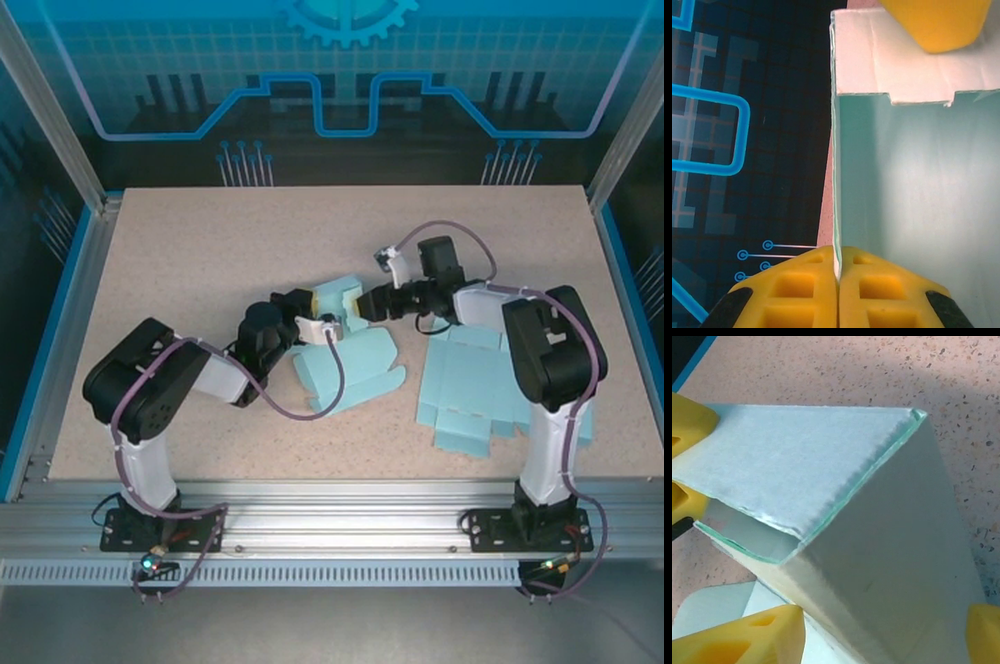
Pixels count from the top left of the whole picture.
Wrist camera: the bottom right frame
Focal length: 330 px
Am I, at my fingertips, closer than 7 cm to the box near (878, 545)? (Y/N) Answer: Y.
